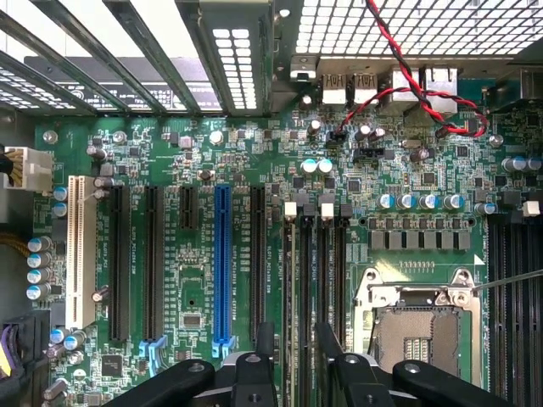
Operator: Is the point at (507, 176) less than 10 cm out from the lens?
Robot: No.
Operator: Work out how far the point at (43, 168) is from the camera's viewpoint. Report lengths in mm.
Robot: 190
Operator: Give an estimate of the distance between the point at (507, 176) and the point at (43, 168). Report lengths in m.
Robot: 0.277
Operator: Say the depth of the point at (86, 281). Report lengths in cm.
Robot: 18.9
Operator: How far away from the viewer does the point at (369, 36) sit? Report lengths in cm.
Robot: 15.0
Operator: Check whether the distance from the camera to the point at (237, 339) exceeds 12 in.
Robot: No.
